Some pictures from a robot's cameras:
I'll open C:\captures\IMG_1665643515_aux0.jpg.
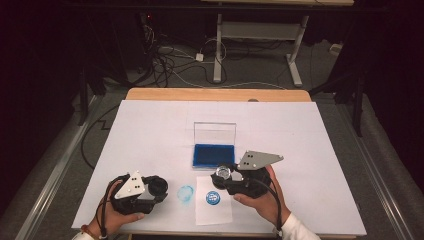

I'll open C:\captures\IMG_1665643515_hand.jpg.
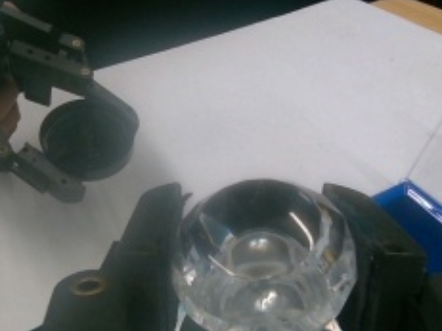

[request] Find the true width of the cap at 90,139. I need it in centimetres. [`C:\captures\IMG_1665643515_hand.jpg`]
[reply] Roughly 5.4 centimeters.
